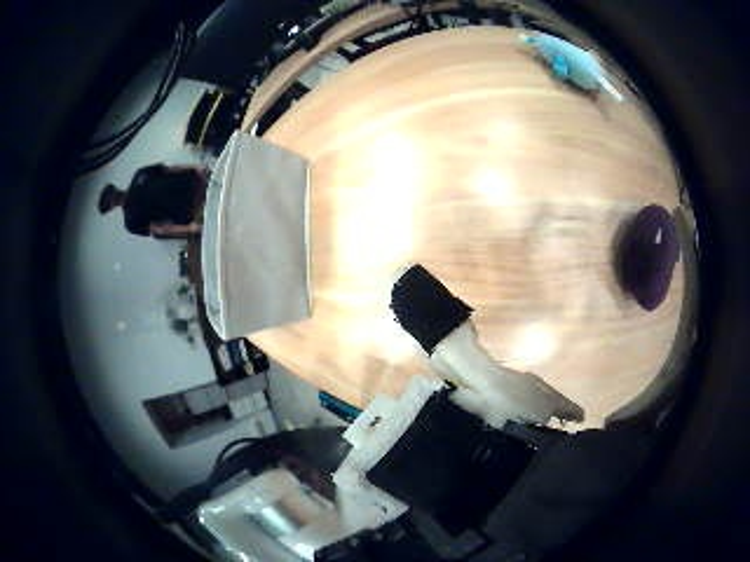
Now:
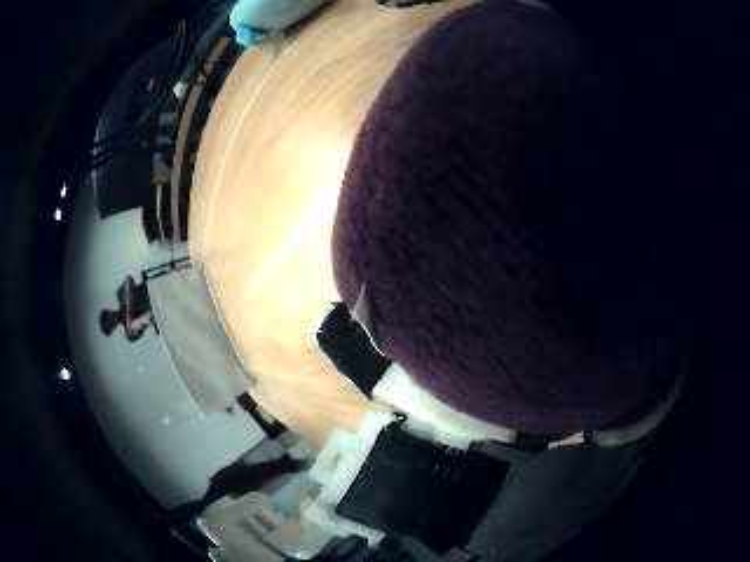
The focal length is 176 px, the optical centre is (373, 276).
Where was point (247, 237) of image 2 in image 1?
[520, 166]
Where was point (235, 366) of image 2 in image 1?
[299, 284]
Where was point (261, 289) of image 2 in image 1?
[517, 207]
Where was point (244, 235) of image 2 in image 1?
[516, 163]
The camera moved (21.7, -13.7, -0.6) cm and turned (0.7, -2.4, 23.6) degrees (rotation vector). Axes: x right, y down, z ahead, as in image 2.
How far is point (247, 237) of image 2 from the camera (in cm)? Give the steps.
Match in image 1: (520, 166)
Lens distortion: too large to triangulate
Depth by eye ≈ 13.6 cm
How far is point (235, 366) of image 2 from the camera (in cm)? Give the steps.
Match in image 1: (299, 284)
Lens distortion: too large to triangulate
Depth by eye ≈ 31.1 cm
